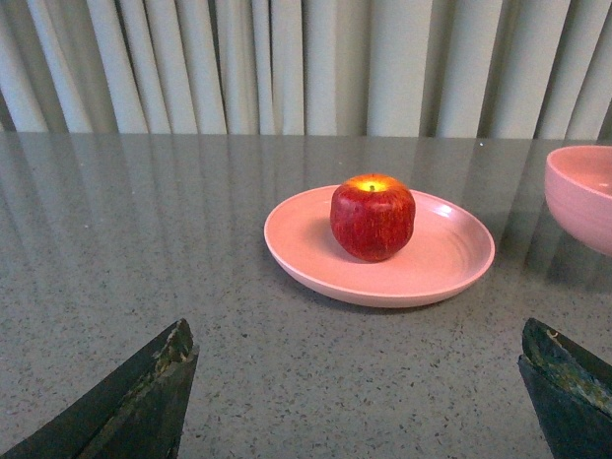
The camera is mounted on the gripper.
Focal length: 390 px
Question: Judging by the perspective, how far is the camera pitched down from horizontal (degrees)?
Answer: 27 deg

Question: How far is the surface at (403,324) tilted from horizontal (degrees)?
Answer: 0 deg

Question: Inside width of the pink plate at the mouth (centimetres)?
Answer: 18.5 centimetres

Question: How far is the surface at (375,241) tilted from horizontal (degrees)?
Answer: 81 deg

